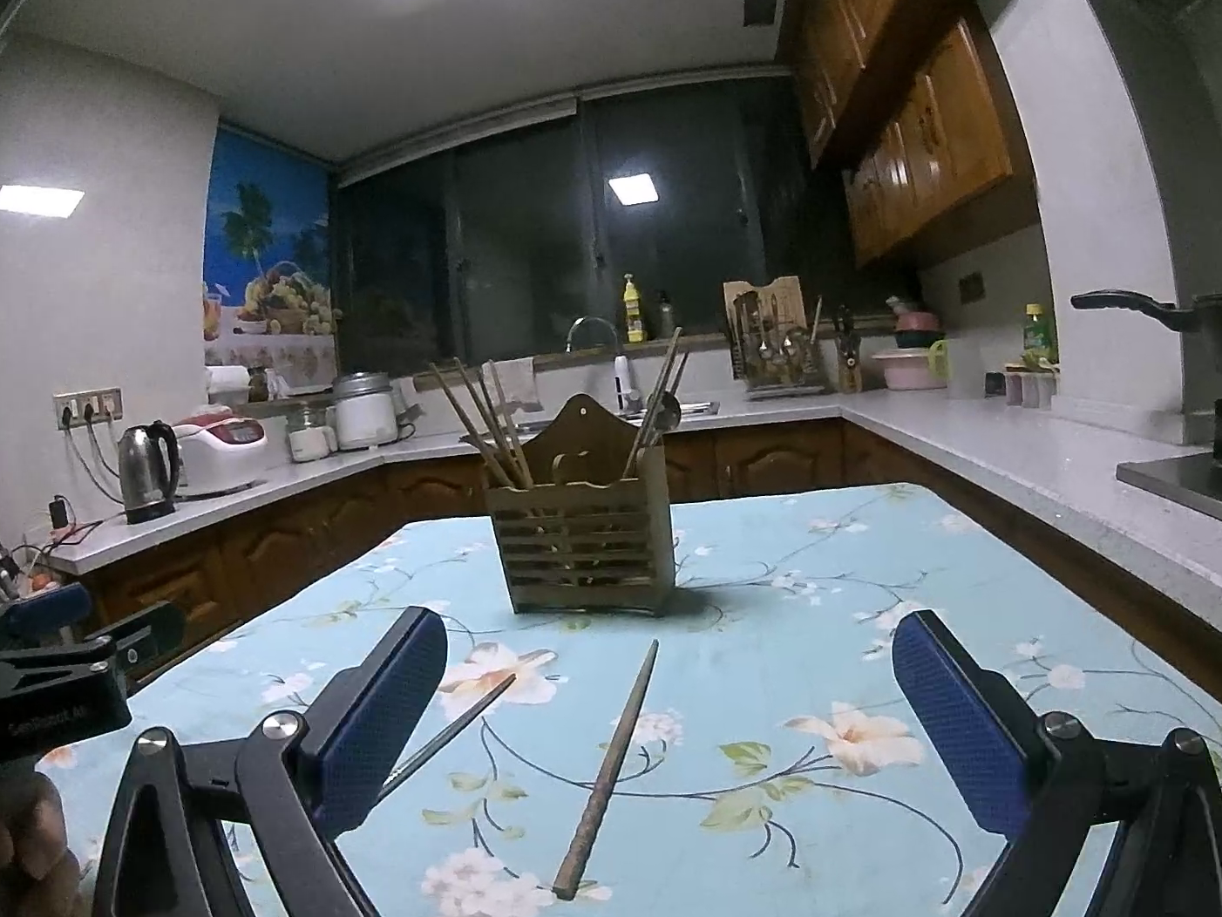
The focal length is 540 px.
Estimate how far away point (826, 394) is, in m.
1.81
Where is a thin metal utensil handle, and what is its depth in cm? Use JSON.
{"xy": [463, 721], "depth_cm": 29.4}
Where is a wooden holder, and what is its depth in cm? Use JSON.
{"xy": [584, 540], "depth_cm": 43.7}
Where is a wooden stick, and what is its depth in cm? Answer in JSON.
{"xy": [569, 874], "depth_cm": 17.4}
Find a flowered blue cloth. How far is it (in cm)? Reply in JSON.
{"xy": [787, 835], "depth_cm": 18.7}
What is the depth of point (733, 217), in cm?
203.9
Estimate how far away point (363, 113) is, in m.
1.76
